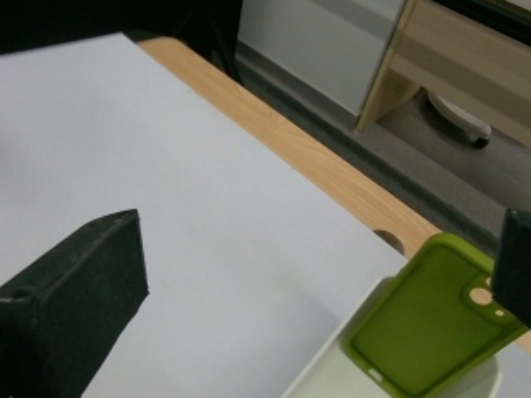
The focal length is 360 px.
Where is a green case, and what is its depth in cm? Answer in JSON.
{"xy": [435, 327], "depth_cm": 25.5}
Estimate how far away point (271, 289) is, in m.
0.345
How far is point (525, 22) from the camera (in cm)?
81.3
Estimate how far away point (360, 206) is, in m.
0.474
